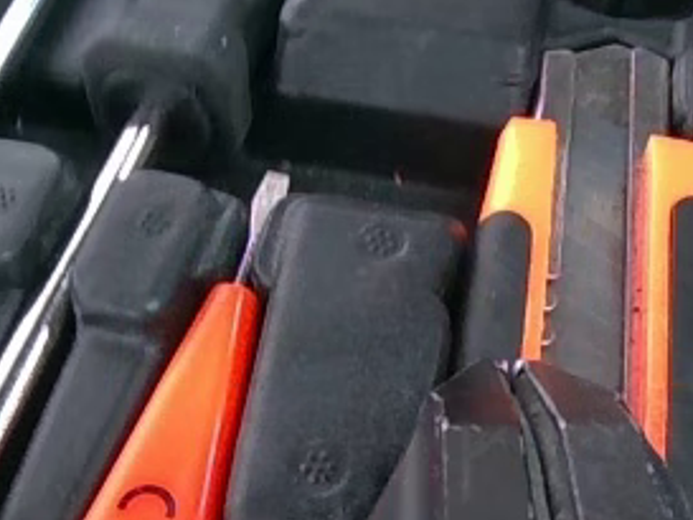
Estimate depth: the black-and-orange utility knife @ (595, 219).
4.8in

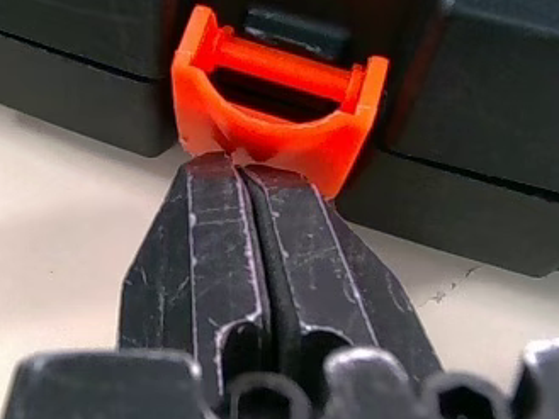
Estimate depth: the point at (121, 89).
4.5in

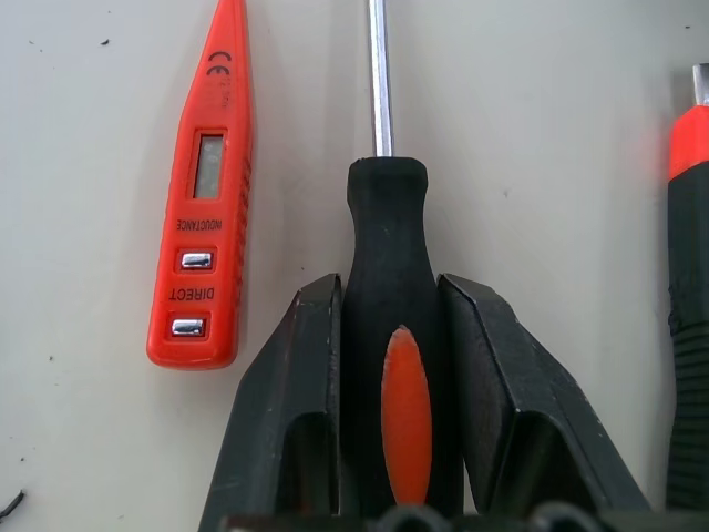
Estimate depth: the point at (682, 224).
4.2in

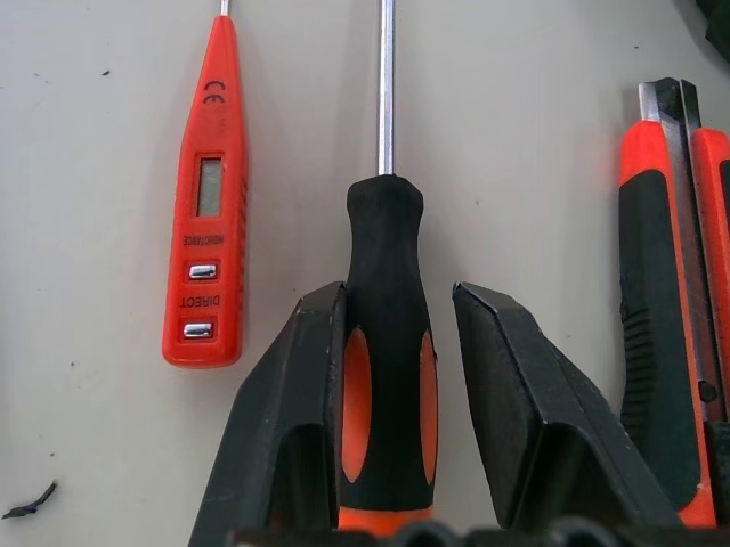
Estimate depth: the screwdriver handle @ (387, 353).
3.5in

